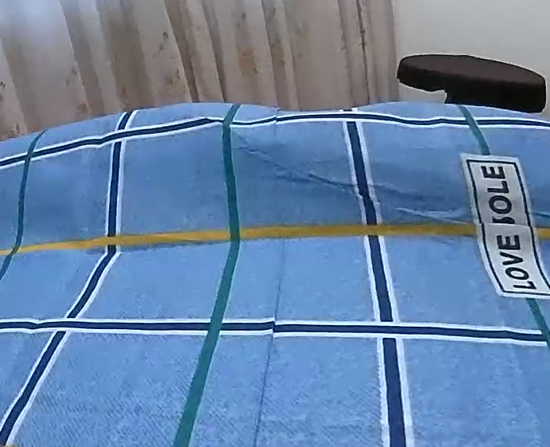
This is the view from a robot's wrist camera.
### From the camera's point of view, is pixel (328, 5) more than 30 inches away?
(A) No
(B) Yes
(B)

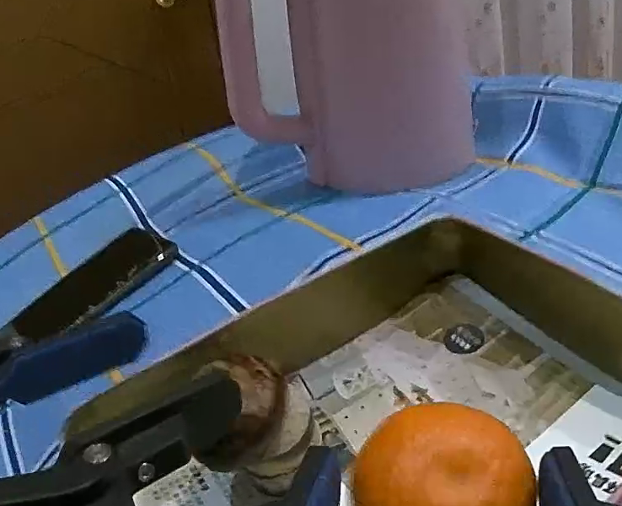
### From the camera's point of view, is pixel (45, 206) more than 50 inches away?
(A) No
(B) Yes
(A)

